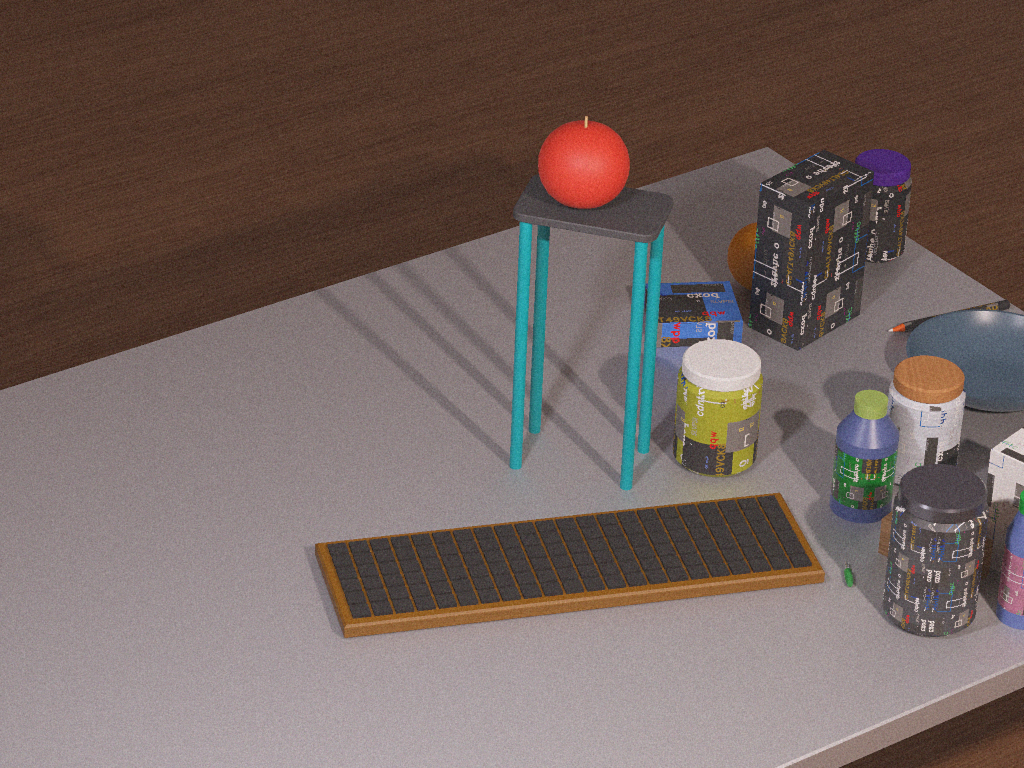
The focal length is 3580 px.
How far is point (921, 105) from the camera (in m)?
5.368
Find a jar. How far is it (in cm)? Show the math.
Location: (718, 408)
Edge pixels: (713, 476), (723, 340)
Size in pixels = √((723 - 713)² + (476 - 340)²) = 136 px
Actual size ≈ 12.7 cm
Distance from the camera = focal length · actual size / size in pixels = 3580 · 12.7 / 136 = 334.3 cm
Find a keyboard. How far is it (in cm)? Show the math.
Location: (565, 564)
Edge pixels: (328, 590), (804, 538)
Size in pixels = √((804 - 328)² + (590 - 538)²) = 479 px
Actual size ≈ 43.5 cm
Distance from the camera = focal length · actual size / size in pixels = 3580 · 43.5 / 479 = 325.1 cm
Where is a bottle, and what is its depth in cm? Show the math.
Location: (865, 461)
Edge pixels: (859, 522), (872, 390)
Size in pixels = √((872 - 859)² + (522 - 390)²) = 133 px
Actual size ≈ 12.4 cm
Distance from the camera = focal length · actual size / size in pixels = 3580 · 12.4 / 133 = 333.8 cm
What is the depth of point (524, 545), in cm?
318.3
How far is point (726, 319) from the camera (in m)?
3.508
